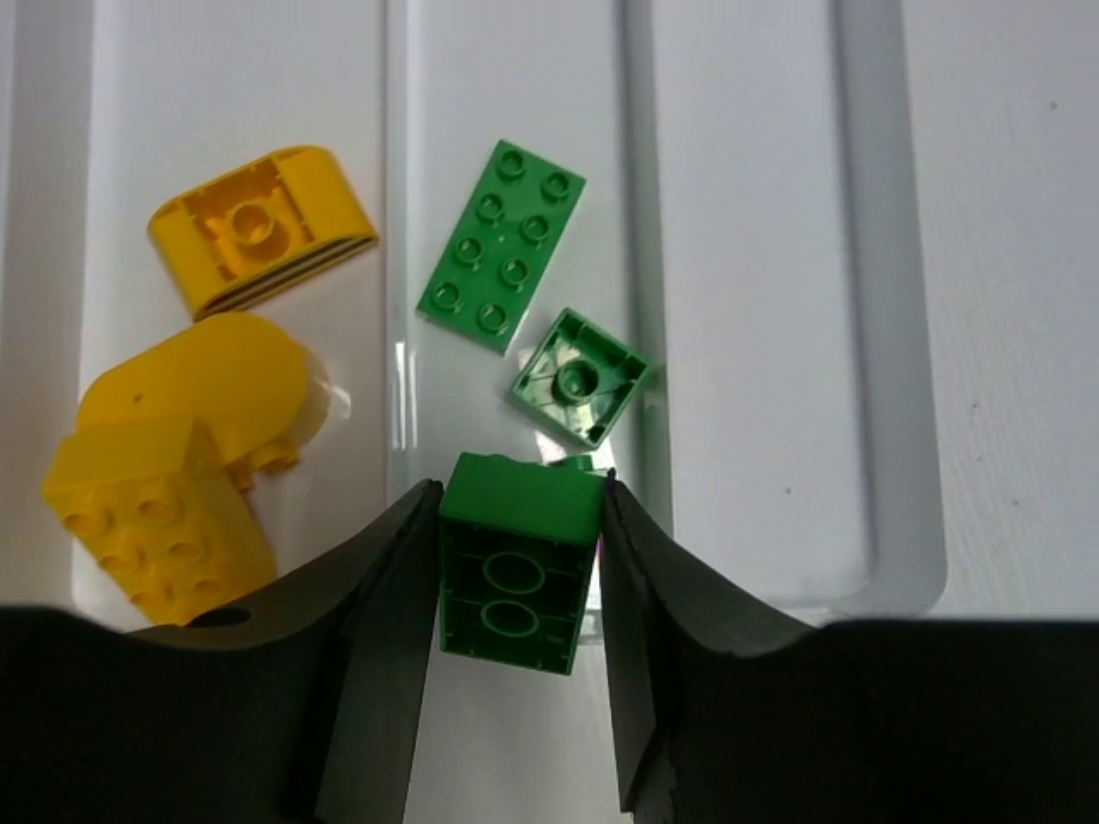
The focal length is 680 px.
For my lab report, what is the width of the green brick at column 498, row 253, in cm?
3.1 centimetres
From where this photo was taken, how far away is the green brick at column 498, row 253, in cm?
21.5 centimetres
